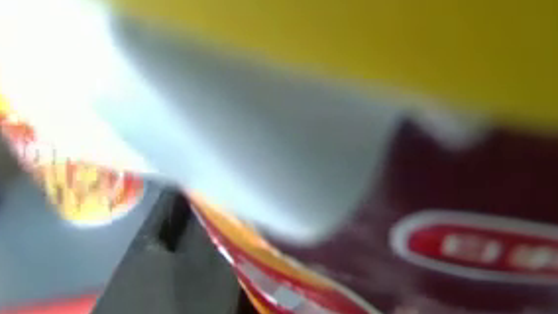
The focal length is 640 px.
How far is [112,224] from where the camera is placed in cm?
47.1

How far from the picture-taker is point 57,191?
0.451 m

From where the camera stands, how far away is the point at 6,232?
488mm

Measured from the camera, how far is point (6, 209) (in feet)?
1.668

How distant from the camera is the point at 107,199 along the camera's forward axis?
462mm
